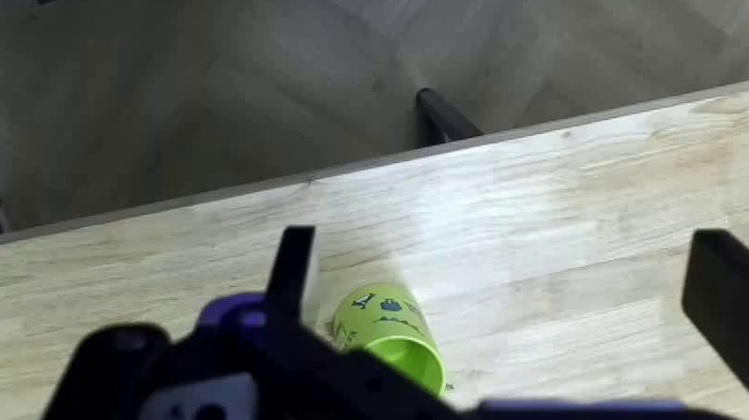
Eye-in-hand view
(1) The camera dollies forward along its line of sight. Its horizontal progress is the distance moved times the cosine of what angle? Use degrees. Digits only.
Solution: 68
